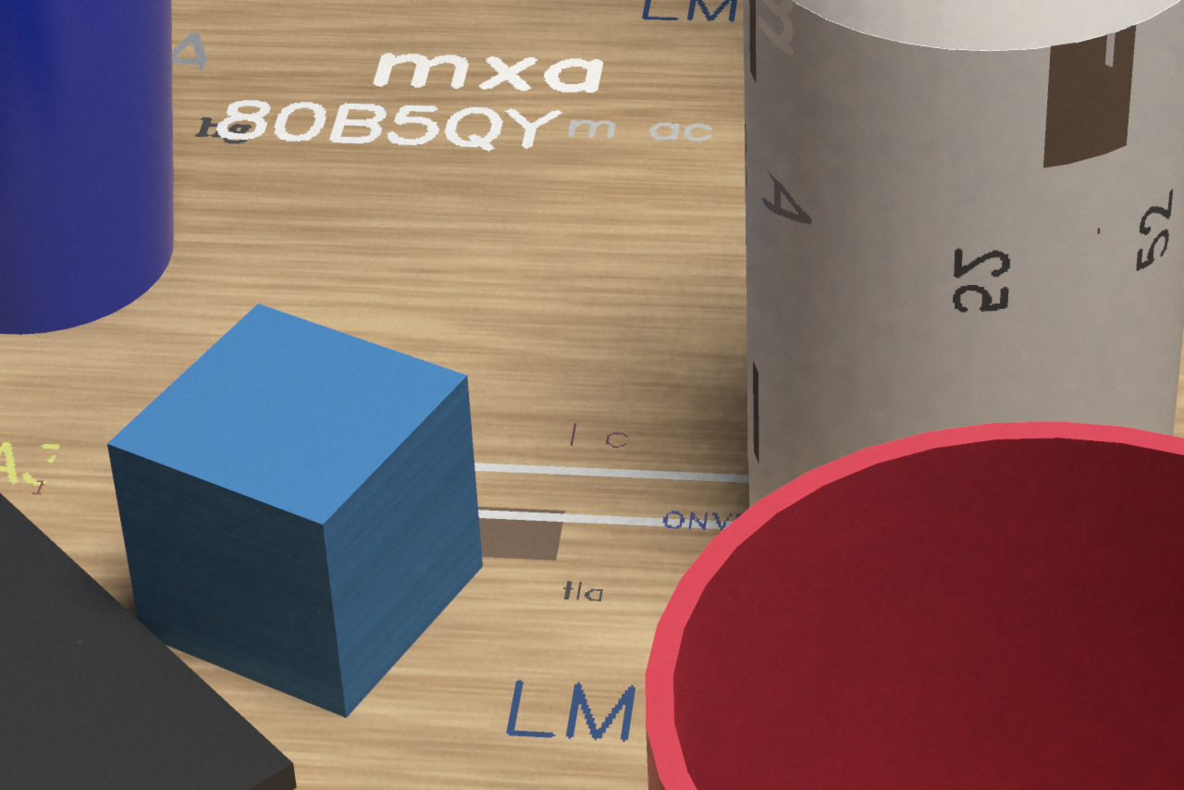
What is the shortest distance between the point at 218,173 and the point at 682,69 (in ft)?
0.306

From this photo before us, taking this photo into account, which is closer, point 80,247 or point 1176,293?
point 1176,293

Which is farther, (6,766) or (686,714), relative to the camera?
(6,766)

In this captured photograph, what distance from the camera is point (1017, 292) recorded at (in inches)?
17.44

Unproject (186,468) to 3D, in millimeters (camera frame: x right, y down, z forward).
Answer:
(-60, 11, 473)

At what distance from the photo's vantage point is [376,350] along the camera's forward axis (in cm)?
49.4

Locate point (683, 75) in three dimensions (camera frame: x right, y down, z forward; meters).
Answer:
(0.018, -0.062, 0.622)

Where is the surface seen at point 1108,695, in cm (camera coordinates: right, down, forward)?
(6.3, 3.7, 39.1)

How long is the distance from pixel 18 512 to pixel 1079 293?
0.181 metres

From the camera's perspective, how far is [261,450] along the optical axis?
476 mm

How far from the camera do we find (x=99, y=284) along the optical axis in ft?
1.846

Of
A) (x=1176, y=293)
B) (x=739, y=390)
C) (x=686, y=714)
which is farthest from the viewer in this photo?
(x=739, y=390)

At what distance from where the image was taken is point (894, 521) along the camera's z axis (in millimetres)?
372

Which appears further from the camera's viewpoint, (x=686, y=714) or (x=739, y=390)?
(x=739, y=390)

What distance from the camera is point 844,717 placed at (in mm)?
388

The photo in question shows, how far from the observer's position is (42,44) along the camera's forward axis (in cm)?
52.2

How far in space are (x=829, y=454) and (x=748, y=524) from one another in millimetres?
116

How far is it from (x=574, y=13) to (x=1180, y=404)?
6.53 inches

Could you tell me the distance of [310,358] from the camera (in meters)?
0.493

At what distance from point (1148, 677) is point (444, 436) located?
138 mm

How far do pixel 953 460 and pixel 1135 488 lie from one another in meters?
0.022

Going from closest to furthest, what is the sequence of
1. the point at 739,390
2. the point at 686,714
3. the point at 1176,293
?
the point at 686,714 < the point at 1176,293 < the point at 739,390

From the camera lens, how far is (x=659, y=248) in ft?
1.897
